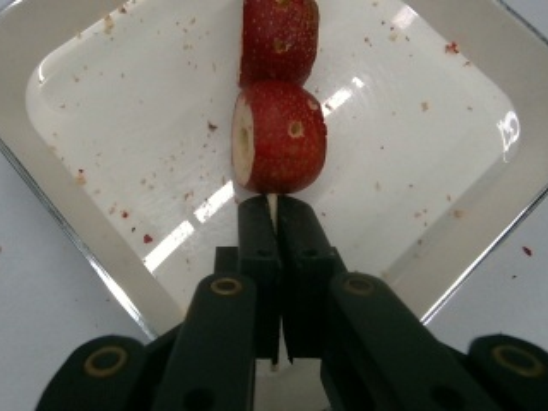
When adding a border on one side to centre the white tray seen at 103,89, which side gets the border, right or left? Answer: left
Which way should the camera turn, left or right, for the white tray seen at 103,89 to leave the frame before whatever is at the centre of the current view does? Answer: right
